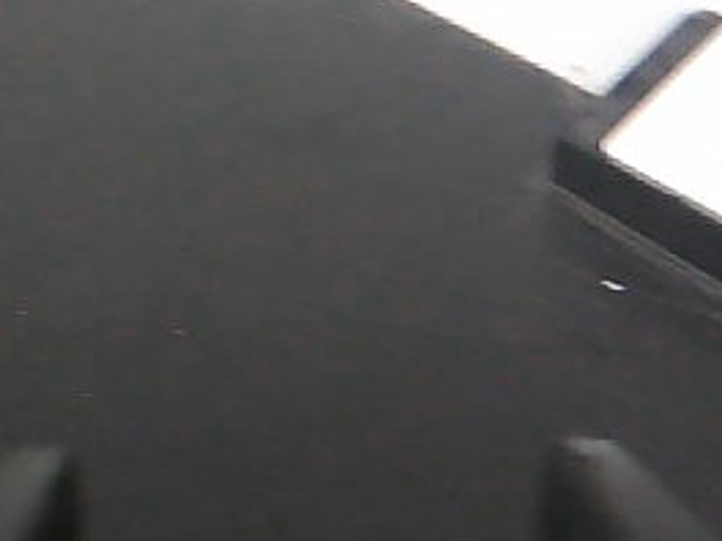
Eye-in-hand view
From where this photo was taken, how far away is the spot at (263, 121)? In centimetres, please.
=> I'd estimate 71.8cm.
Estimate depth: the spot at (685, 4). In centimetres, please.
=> Its depth is about 66.6cm.
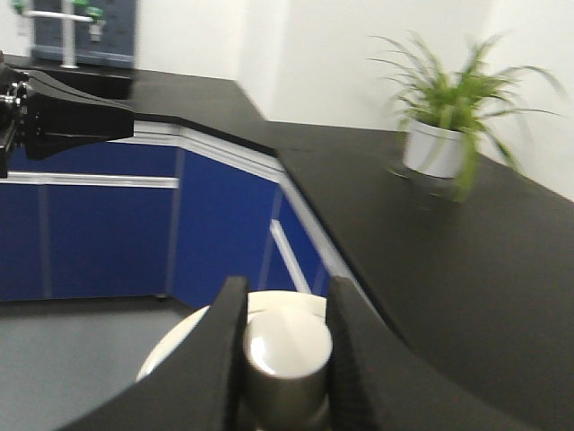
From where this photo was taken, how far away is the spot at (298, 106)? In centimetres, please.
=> I'd estimate 146.1cm.
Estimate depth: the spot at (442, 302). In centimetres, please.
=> Its depth is about 68.3cm.
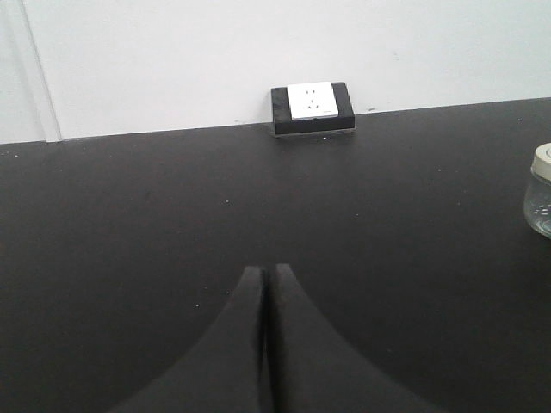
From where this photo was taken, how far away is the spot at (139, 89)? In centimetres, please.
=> I'd estimate 81.7cm.
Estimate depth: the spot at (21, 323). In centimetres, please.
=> Its depth is about 36.0cm.
